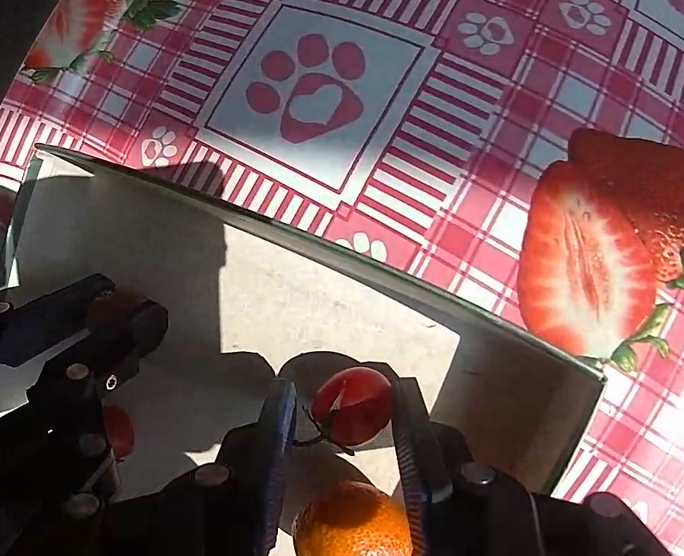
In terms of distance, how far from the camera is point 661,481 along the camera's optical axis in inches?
4.18

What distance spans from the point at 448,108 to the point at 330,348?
8.9cm

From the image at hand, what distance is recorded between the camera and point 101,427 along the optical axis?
0.094m

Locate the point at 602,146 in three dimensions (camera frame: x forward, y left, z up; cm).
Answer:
(11.9, -8.6, 4.3)

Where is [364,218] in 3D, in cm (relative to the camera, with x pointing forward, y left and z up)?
(14.1, -0.7, 1.9)

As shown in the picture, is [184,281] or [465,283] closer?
[465,283]

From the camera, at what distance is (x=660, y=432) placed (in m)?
0.108

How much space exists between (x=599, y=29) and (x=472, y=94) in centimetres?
6.0

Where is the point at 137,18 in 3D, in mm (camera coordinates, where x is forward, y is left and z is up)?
(163, 98, 124)

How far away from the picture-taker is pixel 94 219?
16.9 cm

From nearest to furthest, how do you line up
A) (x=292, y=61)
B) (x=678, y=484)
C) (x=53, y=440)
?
(x=53, y=440), (x=678, y=484), (x=292, y=61)

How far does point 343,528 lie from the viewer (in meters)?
0.102

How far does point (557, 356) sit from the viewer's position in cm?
9.2

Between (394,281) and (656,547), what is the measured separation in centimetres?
8.6

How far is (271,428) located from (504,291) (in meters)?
0.080

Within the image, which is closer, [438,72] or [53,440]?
[53,440]

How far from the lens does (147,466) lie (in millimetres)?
155

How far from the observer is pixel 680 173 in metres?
0.110

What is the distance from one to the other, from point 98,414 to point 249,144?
107 millimetres

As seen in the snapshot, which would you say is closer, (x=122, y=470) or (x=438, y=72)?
(x=438, y=72)

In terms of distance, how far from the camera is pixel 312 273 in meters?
0.141

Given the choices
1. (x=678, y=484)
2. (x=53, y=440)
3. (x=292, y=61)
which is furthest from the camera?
(x=292, y=61)

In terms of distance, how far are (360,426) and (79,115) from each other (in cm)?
18.4
